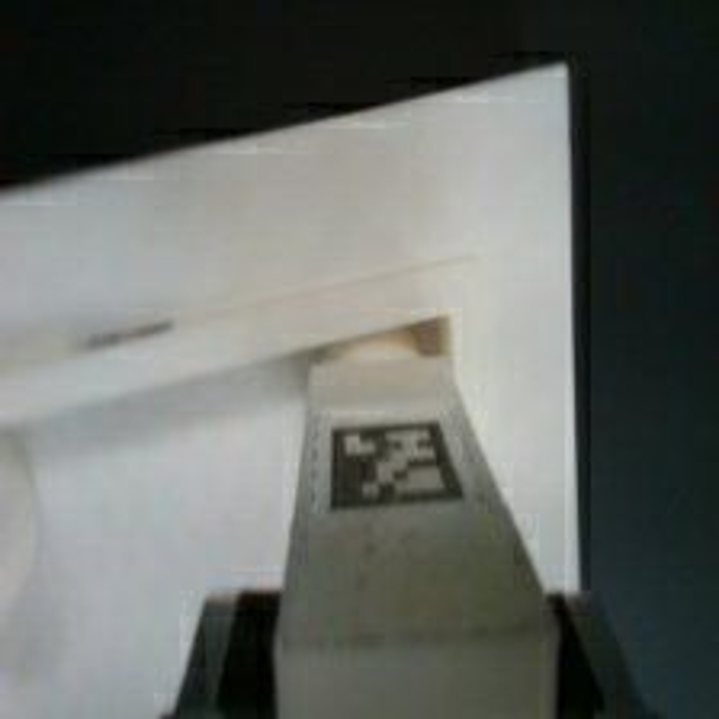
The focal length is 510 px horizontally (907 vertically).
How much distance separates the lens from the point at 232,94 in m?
0.133

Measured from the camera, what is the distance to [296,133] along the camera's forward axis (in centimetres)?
10.8

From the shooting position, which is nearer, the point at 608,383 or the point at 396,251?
the point at 396,251

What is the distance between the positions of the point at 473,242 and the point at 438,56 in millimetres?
36

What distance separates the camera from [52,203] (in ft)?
0.366

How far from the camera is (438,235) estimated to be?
4.36 inches

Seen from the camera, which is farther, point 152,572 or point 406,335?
point 152,572

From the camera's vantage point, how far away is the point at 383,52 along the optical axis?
13.1 cm

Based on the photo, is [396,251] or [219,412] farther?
[219,412]

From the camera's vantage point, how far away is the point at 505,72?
13.1cm

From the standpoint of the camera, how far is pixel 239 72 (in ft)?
0.434

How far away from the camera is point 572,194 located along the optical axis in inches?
5.35

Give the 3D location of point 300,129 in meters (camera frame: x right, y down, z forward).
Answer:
(-0.014, -0.027, 0.108)

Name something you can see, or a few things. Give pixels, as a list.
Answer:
- leg (399, 483)

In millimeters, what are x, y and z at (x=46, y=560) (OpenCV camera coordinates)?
(-95, 35, 152)

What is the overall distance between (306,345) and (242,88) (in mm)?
47

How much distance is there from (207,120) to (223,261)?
3.3 centimetres

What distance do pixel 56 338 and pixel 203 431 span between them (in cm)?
4.1
